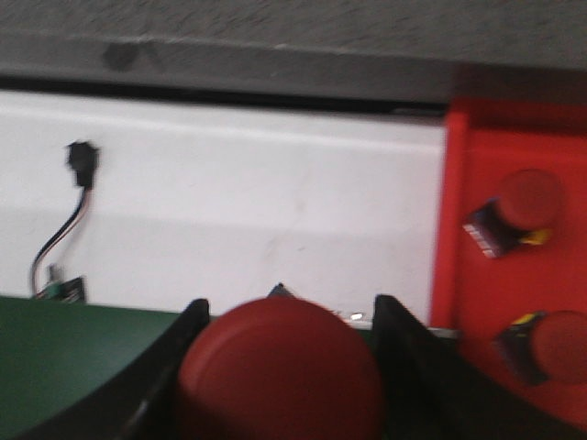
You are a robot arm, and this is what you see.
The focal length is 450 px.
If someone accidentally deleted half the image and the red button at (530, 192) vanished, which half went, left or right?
right
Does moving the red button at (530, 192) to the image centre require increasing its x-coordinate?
no
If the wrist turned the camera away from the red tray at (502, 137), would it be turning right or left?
left
